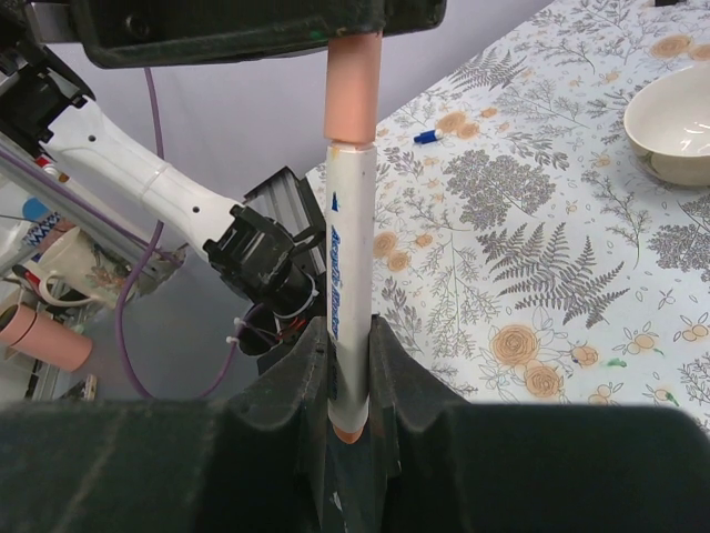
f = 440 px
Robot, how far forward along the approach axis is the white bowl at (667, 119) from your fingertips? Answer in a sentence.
The white bowl at (667, 119) lies ahead of the gripper tips, along the gripper axis, by 28.9 cm.
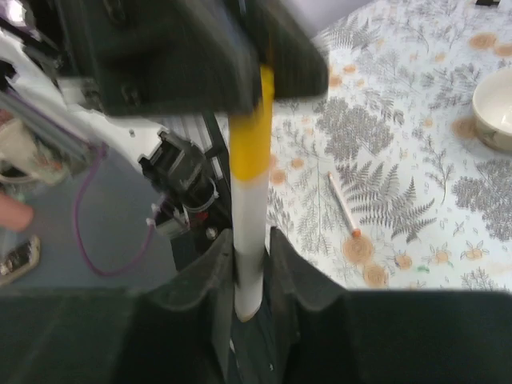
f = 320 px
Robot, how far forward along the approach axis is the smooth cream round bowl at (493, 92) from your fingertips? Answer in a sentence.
The smooth cream round bowl at (493, 92) lies ahead of the gripper tips, along the gripper axis, by 28.9 cm.
